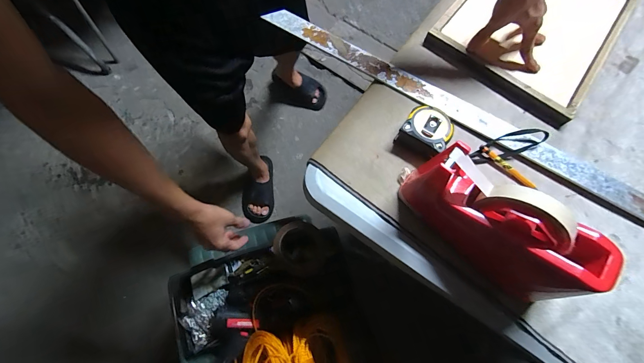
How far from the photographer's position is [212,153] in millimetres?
1237

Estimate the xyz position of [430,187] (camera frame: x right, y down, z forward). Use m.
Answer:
(0.139, 0.007, 0.369)

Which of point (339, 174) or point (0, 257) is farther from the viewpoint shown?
point (0, 257)

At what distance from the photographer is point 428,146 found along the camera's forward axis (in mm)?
382

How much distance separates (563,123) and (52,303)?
1.536 m

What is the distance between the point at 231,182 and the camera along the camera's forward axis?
118.8cm

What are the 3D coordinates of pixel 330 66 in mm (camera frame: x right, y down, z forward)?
(40, -551, 1378)

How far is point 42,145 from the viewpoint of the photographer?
1214mm

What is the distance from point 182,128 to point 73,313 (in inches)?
30.76

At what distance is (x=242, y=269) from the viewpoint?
655 millimetres

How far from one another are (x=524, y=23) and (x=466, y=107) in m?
0.135

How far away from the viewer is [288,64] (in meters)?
1.136

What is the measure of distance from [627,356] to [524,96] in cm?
36.0

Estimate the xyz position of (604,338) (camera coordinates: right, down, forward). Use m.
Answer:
(0.335, 0.185, 0.341)

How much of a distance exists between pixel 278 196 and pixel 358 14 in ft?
3.419

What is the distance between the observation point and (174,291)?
0.649 m

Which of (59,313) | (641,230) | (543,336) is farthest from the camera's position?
(59,313)

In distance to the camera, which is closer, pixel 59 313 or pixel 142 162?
pixel 142 162

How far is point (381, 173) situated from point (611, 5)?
1.814 feet

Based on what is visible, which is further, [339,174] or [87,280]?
[87,280]

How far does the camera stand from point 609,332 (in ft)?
1.126

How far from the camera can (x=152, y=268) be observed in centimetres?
110.0

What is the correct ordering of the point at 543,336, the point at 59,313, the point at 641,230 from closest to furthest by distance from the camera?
the point at 543,336, the point at 641,230, the point at 59,313
